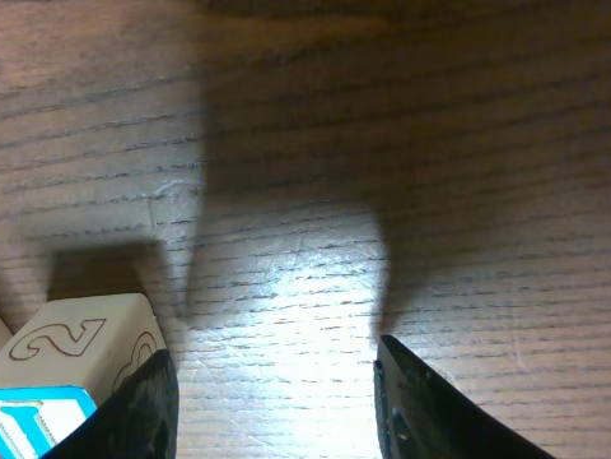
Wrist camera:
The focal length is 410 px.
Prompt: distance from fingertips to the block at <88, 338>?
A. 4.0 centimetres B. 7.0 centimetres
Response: A

